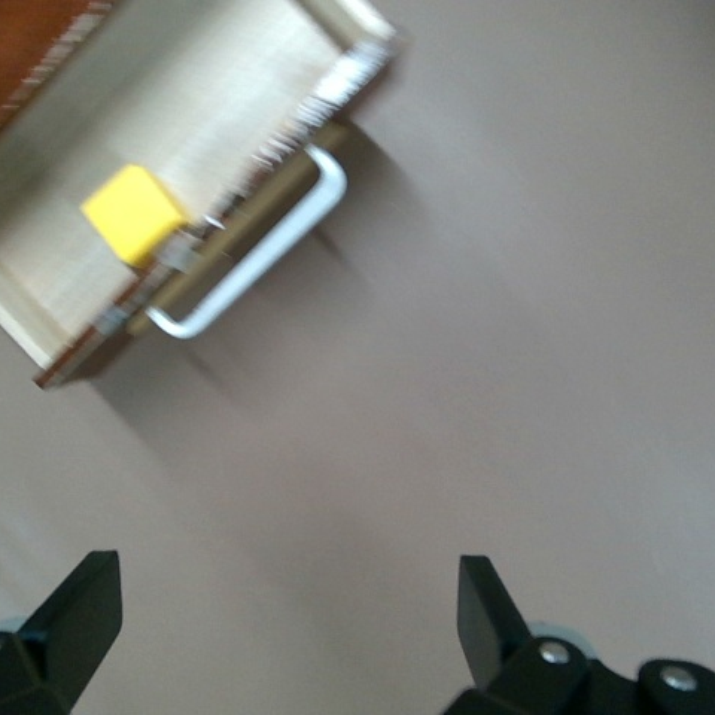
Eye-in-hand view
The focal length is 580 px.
Operator: Rotate the picture 90 degrees clockwise: which edge, top or bottom, is the block located at (x=133, y=215) now closer to?
A: bottom
B: top
Robot: B
Operator: From the camera's perspective, if the gripper moves sideways to knock the block located at (x=133, y=215) aside, is the gripper side closest to the block located at (x=133, y=215) its left or right?
A: right
B: left
Robot: B
